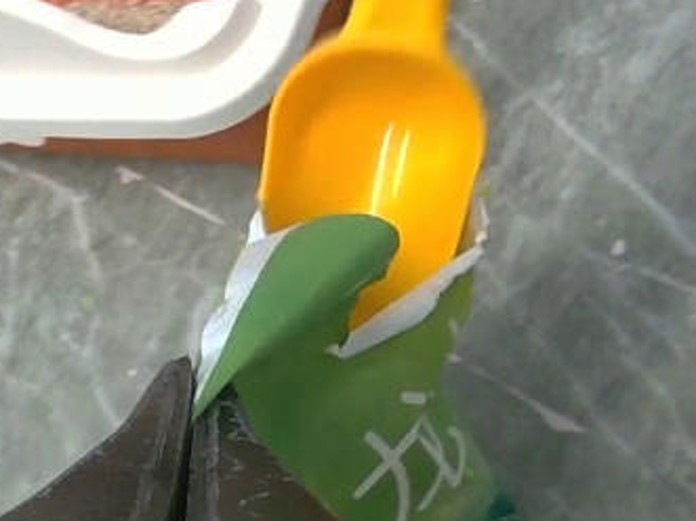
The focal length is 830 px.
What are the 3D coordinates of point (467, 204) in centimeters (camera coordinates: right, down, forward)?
(3.1, -1.4, 22.2)

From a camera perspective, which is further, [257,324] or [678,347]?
[678,347]

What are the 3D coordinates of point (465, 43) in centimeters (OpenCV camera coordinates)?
(6.5, -12.3, 48.4)

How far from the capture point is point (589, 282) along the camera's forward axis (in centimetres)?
40.6

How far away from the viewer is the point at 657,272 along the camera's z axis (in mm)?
400

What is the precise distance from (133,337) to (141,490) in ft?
1.309

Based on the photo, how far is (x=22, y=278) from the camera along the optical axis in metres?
0.516

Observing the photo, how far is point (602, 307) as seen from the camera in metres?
0.400

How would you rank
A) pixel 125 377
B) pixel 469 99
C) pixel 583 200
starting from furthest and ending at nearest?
1. pixel 125 377
2. pixel 583 200
3. pixel 469 99

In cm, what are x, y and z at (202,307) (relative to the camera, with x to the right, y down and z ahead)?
(-8.3, 2.7, 46.5)

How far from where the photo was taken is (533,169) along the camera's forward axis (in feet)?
1.441

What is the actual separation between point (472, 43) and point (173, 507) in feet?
1.427

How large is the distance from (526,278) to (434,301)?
0.739 ft

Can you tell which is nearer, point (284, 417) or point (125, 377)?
point (284, 417)

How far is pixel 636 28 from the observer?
455 mm

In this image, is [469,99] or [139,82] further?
[139,82]

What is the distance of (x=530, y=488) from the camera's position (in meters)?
0.376

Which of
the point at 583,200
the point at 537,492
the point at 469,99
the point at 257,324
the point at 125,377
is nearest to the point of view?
the point at 257,324

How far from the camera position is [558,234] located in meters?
0.421

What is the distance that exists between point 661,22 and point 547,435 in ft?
0.738

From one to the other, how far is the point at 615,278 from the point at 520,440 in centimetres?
8.8

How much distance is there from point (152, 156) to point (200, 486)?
0.436 m

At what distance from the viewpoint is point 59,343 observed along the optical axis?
48.5 centimetres
